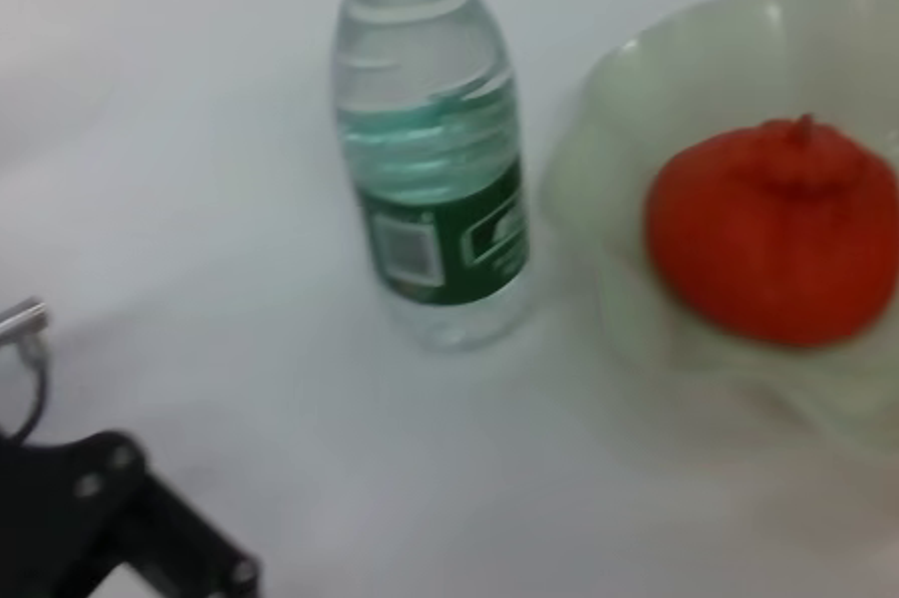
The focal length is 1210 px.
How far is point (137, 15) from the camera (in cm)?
60.5
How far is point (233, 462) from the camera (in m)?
0.421
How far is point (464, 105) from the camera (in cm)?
37.0
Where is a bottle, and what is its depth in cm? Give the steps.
Pixel: (422, 79)
Edge pixels: (337, 118), (515, 102)
Span in pixels = √((515 − 337)² + (118 − 102)²) = 179 px
Actual span ≈ 5.6 cm
Depth = focal length × actual span / span in pixels = 1210 × 5.6 / 179 = 37.9 cm
